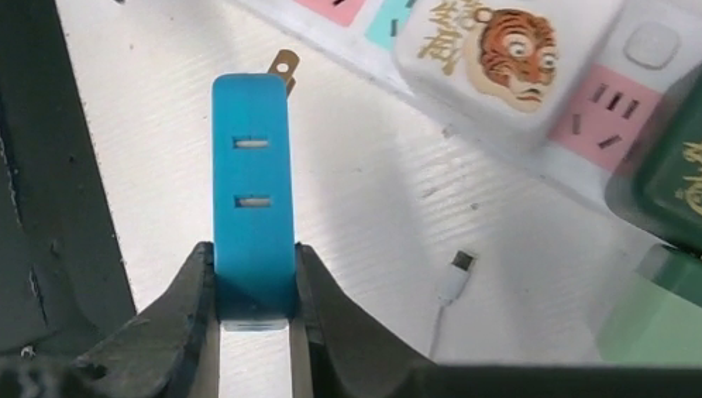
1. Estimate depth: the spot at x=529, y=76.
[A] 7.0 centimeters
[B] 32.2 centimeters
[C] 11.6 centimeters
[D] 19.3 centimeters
D
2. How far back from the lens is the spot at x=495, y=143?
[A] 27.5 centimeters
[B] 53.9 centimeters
A
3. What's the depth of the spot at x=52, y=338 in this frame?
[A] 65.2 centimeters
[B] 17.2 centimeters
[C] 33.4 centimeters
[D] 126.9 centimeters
C
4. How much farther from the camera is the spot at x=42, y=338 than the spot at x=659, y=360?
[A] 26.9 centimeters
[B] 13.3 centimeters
B
